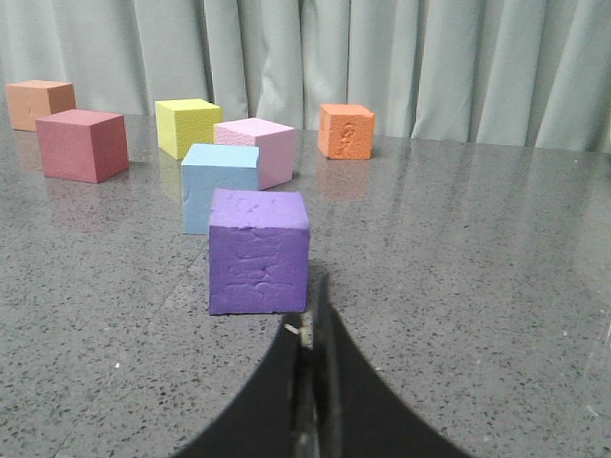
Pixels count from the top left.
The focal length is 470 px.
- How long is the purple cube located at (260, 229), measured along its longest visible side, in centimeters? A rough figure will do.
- 8 centimeters
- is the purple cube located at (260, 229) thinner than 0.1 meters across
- Yes
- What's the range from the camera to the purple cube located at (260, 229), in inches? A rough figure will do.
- 10 inches
